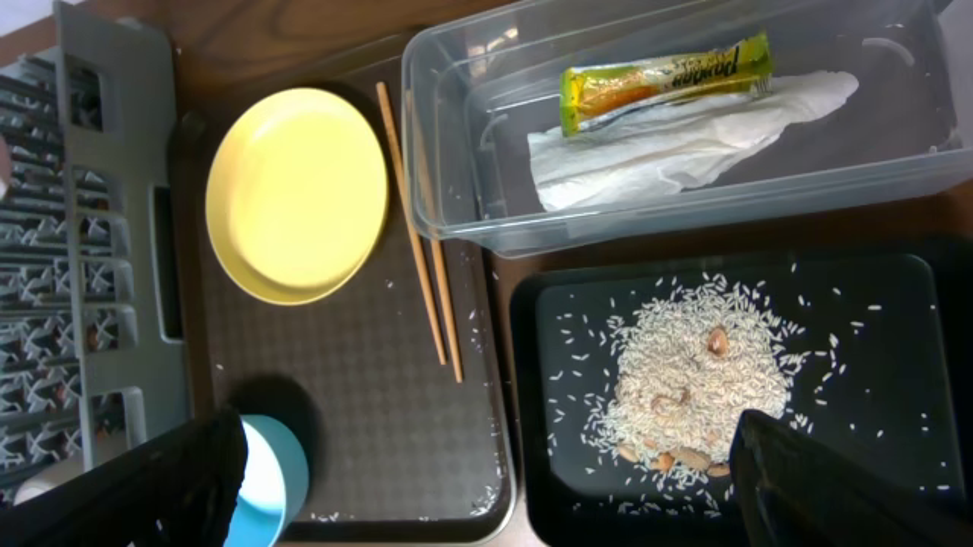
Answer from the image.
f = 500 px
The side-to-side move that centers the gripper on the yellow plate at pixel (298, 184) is 0.166 m left.
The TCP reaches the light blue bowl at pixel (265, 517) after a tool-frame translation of 0.192 m left, 0.305 m down and 0.229 m forward.
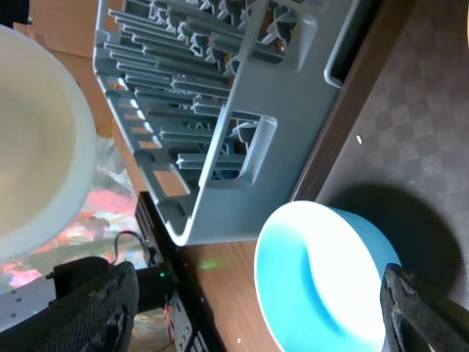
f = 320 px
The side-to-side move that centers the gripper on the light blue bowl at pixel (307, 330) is 0.040 m right.
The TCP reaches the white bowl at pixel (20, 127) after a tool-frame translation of 0.141 m left, 0.019 m up and 0.110 m forward.
